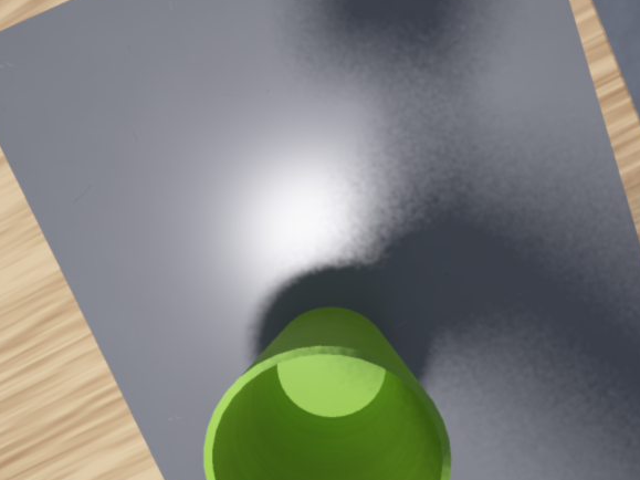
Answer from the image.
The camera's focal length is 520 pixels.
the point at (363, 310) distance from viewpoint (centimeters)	26.3
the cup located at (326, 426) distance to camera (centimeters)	26.2
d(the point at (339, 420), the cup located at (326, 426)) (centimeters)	0.8
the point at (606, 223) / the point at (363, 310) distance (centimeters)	12.5
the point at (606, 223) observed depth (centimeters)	25.1
